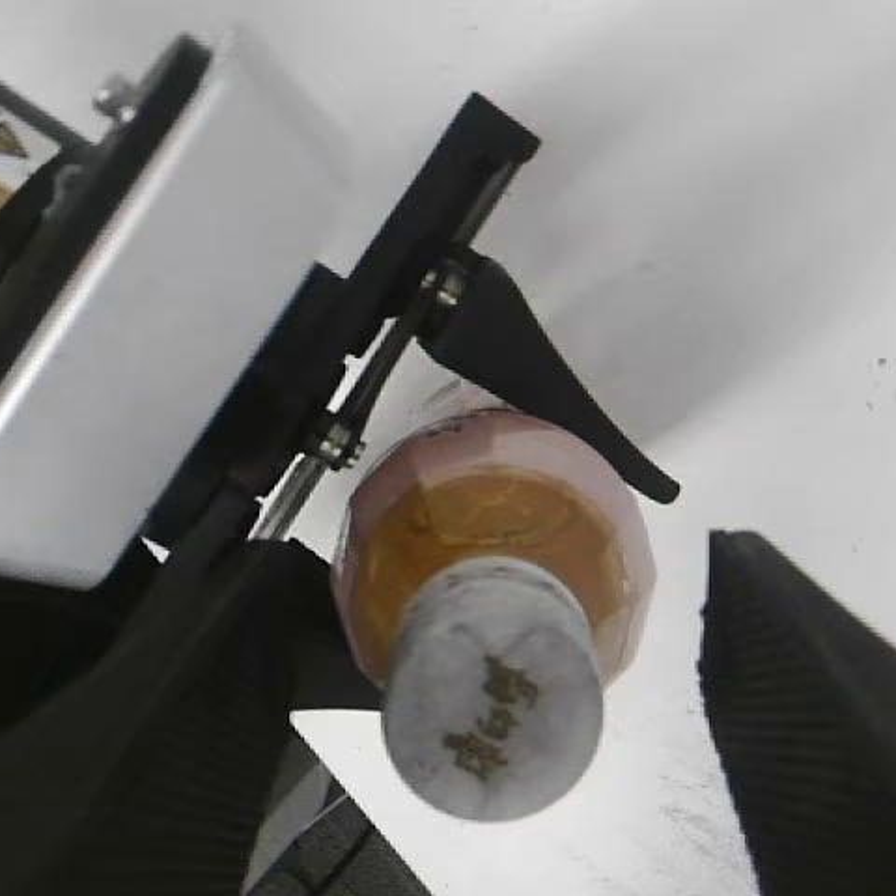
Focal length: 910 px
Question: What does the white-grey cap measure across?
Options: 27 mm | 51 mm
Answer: 27 mm

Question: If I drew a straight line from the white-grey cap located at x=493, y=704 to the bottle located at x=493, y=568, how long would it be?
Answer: 19 mm

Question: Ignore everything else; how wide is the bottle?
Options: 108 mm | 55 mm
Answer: 55 mm

